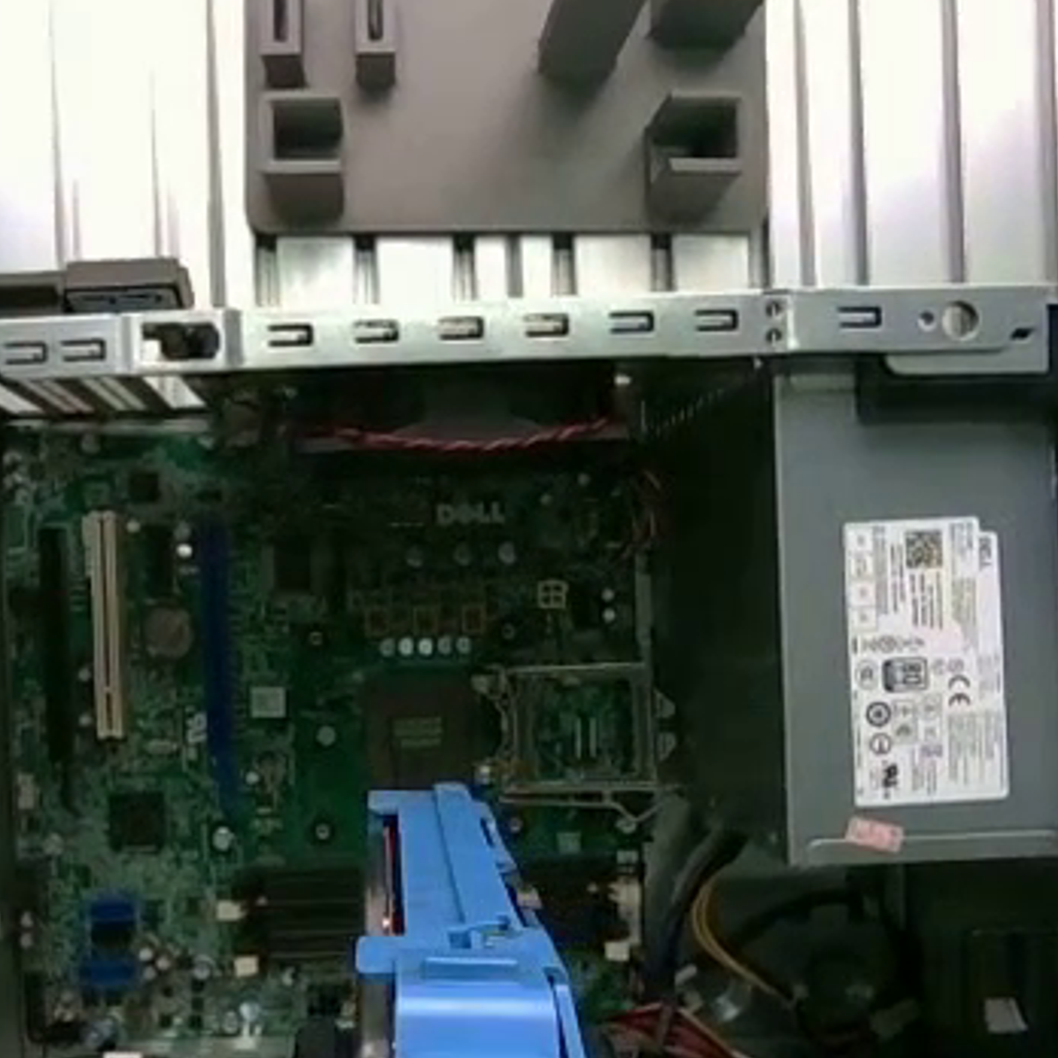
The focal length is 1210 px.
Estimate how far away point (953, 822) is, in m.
0.326
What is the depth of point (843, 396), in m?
0.324
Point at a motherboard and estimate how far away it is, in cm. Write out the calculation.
Pixel: (266, 633)
Opposite edges: (15, 738), (665, 712)
Span in pixels = sqrt((665 - 15)^2 + (738 - 712)^2) = 651 px
Real span ≈ 24.7 cm
Depth = focal length * real span / span in pixels = 1210 * 24.7 / 651 = 45.9 cm
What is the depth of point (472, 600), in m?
0.463
